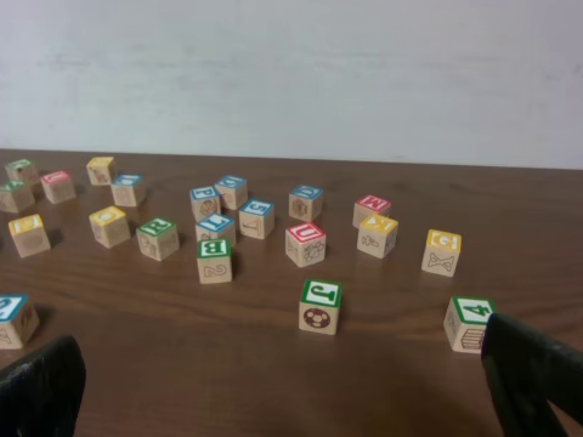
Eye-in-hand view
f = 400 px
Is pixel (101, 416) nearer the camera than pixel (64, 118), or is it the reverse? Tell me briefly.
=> Pixel (101, 416) is nearer the lens.
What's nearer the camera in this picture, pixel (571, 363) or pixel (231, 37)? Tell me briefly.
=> That's pixel (571, 363).
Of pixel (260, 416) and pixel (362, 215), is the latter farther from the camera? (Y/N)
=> Y
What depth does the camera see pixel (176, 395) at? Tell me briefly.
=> Its depth is about 26.9 cm.
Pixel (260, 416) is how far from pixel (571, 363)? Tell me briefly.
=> roughly 22.7 cm
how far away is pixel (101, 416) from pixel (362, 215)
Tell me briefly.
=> About 30.7 cm.
